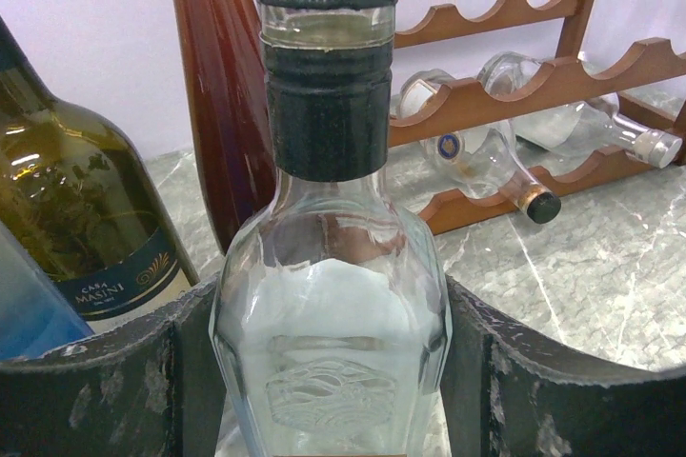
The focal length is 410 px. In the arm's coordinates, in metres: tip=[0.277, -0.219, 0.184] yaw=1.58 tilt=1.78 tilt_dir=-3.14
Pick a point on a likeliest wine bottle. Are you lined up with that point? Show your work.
Likeliest wine bottle: pixel (48, 161)
Spot straight below the gripper: below the image
Gap right in the image: about -0.124 m
Gap up in the image: about 0.046 m
Image right, in the arm's axes = (cos(yaw), sin(yaw)) = (cos(1.58), sin(1.58)) = (-0.009, 1.000)
Image up, in the arm's axes = (-sin(yaw), cos(yaw)) = (-1.000, -0.009)
Move = gap right * image right + gap up * image up = -0.124 * (-0.009, 1.000) + 0.046 * (-1.000, -0.009) = (-0.045, -0.124) m
Target = tip + move = (0.277, -0.219) + (-0.045, -0.124) = (0.232, -0.343) m
Distance to move = sqrt((-0.045)^2 + (-0.124)^2) = 0.132 m
Lined up (within 0.02 m)? 0.132 >= 0.02, so no
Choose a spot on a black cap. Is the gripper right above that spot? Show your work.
Black cap: pixel (544, 205)
Spot straight below the gripper: below the image
Gap right in the image: about 0.164 m
Gap up in the image: about 0.189 m
Image right, in the arm's axes = (cos(yaw), sin(yaw)) = (cos(1.58), sin(1.58)) = (-0.009, 1.000)
Image up, in the arm's axes = (-sin(yaw), cos(yaw)) = (-1.000, -0.009)
Move = gap right * image right + gap up * image up = 0.164 * (-0.009, 1.000) + 0.189 * (-1.000, -0.009) = (-0.190, 0.162) m
Target = tip + move = (0.277, -0.219) + (-0.190, 0.162) = (0.087, -0.057) m
Distance to move = sqrt((-0.190)^2 + 0.162^2) = 0.250 m
Lined up (within 0.02 m)? 0.250 >= 0.02, so no
